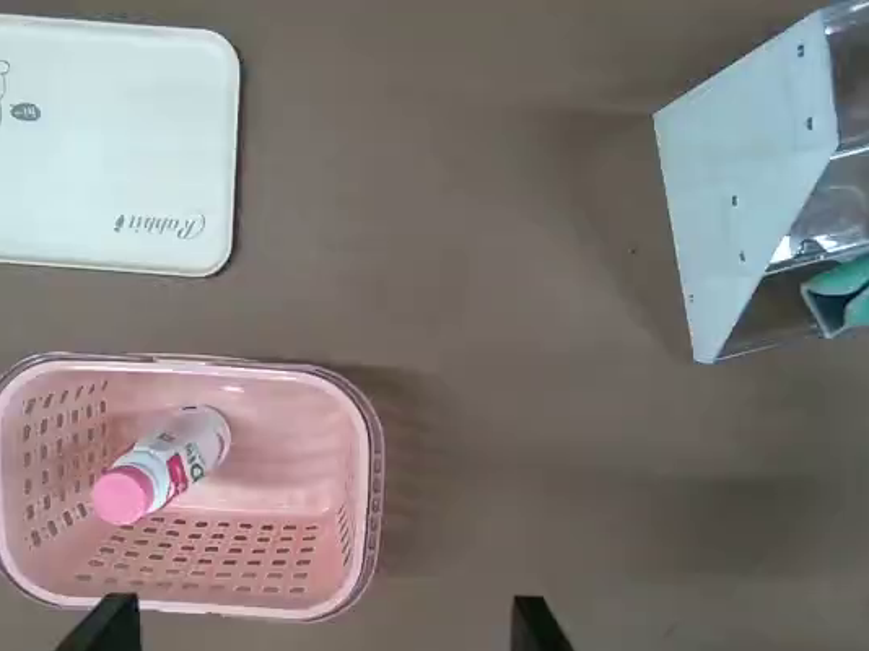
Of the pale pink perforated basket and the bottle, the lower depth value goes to the bottle.
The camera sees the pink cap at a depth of 43.3 cm.
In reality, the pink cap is 4.0 cm wide.
